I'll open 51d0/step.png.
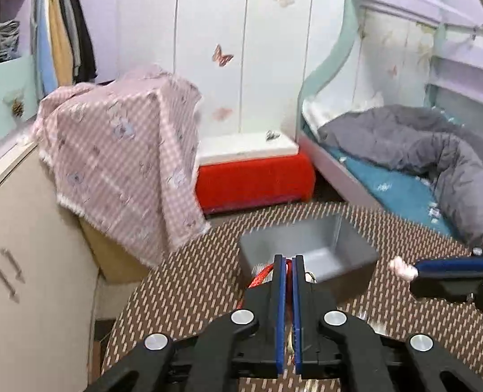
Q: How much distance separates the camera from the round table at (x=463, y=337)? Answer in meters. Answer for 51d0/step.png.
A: 0.2 metres
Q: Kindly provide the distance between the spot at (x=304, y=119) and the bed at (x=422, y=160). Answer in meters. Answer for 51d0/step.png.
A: 0.8 metres
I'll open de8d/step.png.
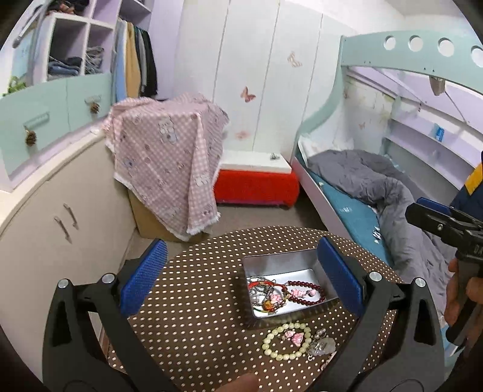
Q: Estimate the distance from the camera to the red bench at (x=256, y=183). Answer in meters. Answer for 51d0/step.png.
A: 1.5 metres
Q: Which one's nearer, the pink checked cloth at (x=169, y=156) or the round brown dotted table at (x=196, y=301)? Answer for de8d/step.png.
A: the round brown dotted table
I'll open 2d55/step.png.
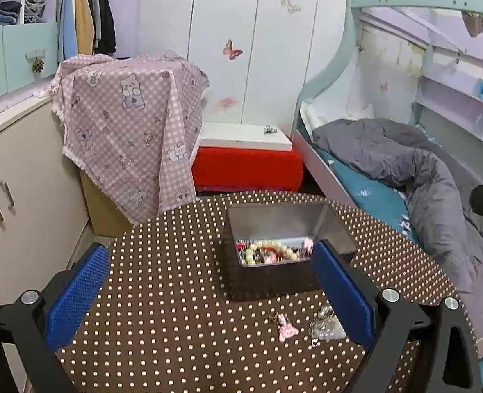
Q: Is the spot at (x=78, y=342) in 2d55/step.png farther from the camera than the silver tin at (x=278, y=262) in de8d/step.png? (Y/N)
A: N
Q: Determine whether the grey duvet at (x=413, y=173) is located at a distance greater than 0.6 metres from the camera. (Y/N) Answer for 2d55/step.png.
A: Y
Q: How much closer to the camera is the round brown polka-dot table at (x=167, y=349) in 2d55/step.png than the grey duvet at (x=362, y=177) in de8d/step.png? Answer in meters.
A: 0.9 metres
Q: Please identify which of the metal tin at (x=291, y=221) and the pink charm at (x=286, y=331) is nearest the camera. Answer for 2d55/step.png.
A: the pink charm
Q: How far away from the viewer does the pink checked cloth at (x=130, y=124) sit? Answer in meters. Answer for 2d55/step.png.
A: 0.8 metres
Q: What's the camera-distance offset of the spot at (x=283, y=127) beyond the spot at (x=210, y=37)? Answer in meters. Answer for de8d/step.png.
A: 0.5 metres
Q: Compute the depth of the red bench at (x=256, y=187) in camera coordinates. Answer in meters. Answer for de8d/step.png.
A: 1.4 metres
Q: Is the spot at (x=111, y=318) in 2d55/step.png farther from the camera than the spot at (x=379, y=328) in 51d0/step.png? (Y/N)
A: N
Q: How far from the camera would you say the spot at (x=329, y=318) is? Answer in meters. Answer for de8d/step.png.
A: 0.2 metres
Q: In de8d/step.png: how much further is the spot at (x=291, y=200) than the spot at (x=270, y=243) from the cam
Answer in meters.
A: 1.2 metres
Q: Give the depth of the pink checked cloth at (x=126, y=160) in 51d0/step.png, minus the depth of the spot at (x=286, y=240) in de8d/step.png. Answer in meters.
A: 0.5 metres
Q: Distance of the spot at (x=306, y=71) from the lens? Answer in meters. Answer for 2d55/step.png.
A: 1.5 metres
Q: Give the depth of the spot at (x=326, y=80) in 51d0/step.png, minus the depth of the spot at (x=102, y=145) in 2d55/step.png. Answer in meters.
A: 0.7 metres
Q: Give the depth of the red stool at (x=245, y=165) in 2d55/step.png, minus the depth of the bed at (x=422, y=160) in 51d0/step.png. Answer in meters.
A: 0.4 metres
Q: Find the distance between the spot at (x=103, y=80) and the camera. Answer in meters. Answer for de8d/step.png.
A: 0.6 metres
